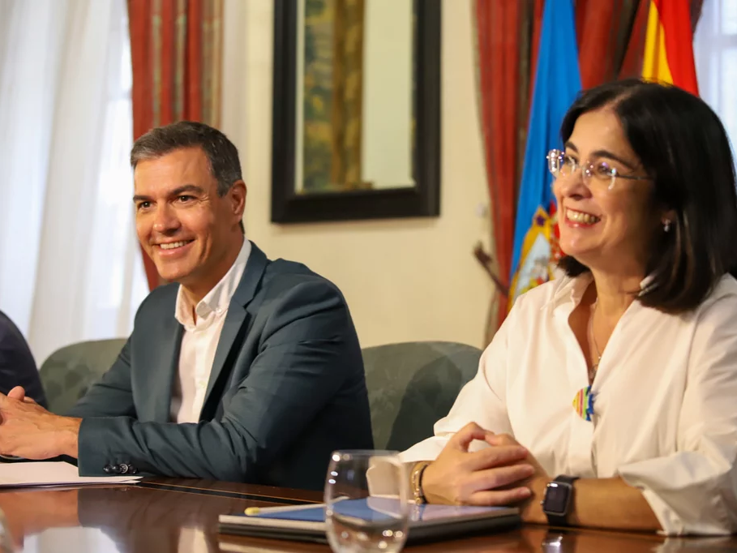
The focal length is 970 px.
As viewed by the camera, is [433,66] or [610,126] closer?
[610,126]

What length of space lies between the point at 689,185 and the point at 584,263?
0.77 feet

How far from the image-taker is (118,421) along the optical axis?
2.03 m

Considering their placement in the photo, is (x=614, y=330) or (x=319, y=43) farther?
(x=319, y=43)

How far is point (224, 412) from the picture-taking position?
82.4 inches

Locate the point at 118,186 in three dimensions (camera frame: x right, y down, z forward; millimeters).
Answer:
(-1231, -445, 4809)

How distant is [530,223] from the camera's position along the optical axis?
3.37 meters

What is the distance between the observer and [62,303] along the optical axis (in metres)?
4.87

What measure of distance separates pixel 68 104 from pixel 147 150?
2.69 metres

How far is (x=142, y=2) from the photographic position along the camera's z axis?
4.65 m

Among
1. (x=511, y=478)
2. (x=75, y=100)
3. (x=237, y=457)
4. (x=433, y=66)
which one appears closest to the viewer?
(x=511, y=478)

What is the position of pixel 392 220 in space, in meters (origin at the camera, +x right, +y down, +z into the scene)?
(0.10, -0.23, 4.01)

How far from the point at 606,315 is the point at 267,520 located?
88 cm

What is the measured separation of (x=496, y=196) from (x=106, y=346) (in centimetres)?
158

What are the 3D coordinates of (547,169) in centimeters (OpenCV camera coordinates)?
(62, -37, 336)

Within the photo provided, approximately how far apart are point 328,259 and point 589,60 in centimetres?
145

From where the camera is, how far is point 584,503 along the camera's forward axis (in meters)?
1.46

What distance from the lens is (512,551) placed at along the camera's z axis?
117cm

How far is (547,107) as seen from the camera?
3.34m

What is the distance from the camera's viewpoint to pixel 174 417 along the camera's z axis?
7.99 ft

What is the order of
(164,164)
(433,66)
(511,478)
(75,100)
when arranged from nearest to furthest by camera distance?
(511,478) < (164,164) < (433,66) < (75,100)

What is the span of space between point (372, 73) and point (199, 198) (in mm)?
1735

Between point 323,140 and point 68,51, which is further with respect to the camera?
point 68,51
